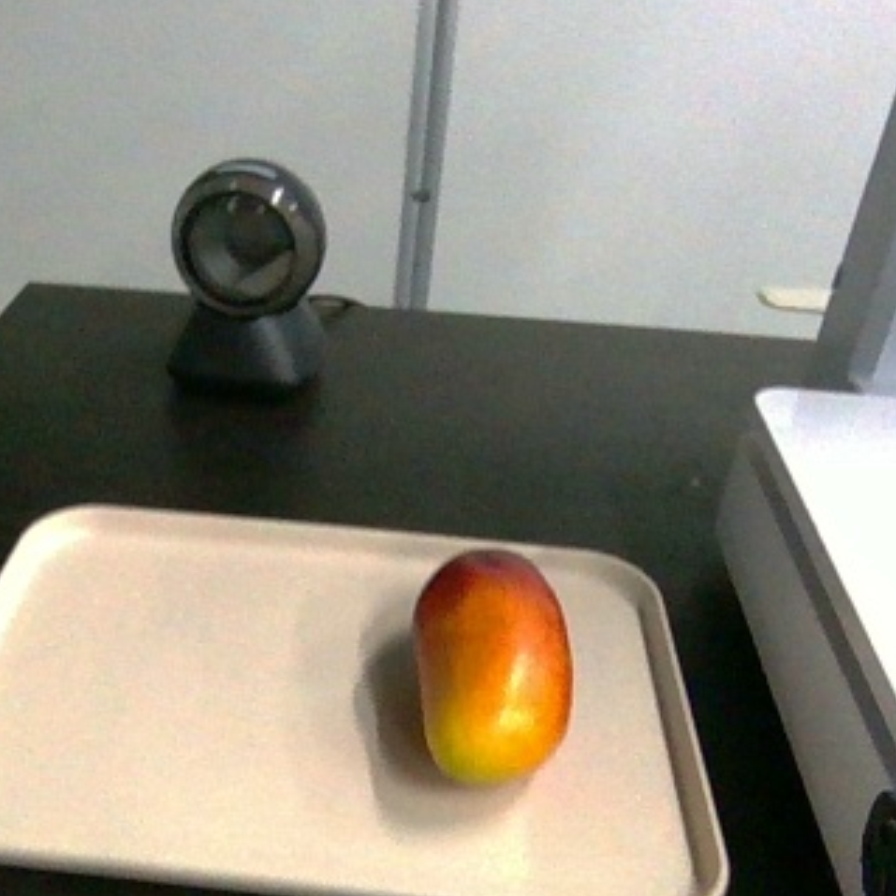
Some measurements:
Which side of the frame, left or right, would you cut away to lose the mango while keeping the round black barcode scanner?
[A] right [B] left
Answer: [A]
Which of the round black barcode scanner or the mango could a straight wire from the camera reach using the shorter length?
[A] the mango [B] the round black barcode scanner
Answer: [A]
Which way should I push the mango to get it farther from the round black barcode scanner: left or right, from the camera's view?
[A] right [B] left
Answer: [A]
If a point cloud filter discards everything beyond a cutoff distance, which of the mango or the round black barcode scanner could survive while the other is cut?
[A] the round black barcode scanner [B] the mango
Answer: [B]
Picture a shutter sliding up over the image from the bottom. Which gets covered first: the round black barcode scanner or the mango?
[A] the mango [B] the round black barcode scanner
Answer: [A]
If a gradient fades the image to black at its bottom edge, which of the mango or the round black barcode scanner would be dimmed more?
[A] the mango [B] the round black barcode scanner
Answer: [A]
